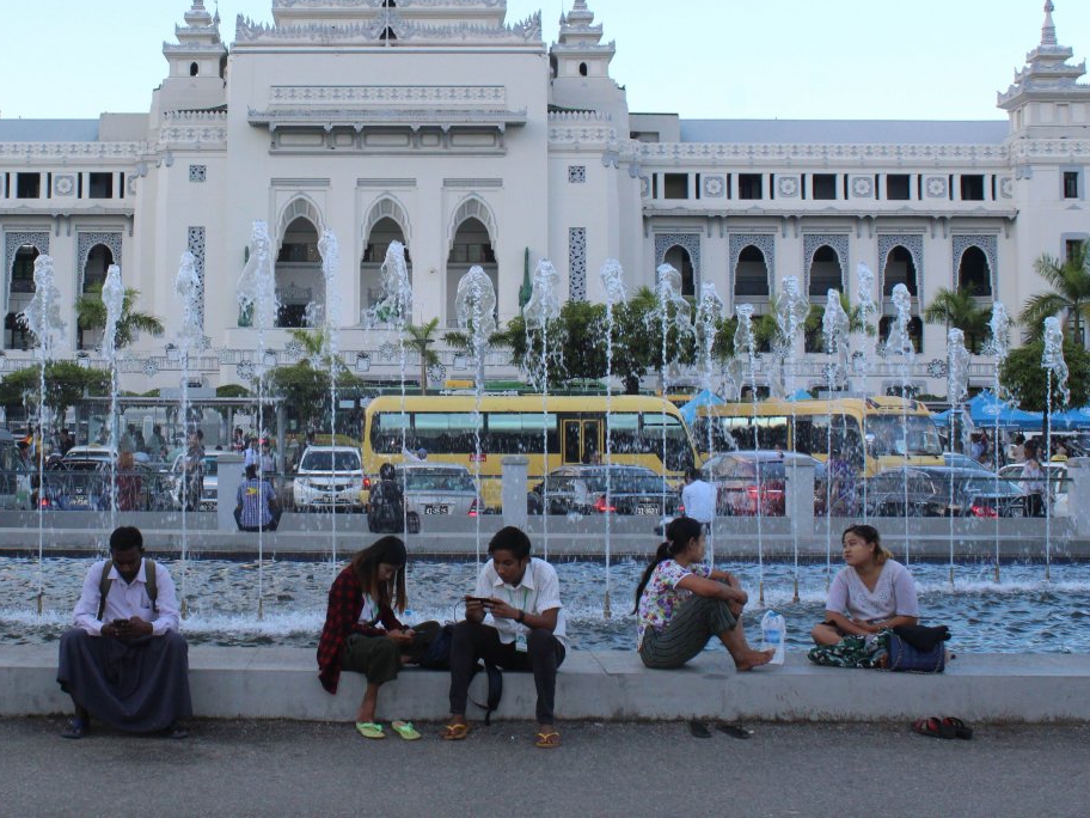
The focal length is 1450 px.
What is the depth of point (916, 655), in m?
6.660
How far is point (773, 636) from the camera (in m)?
6.934
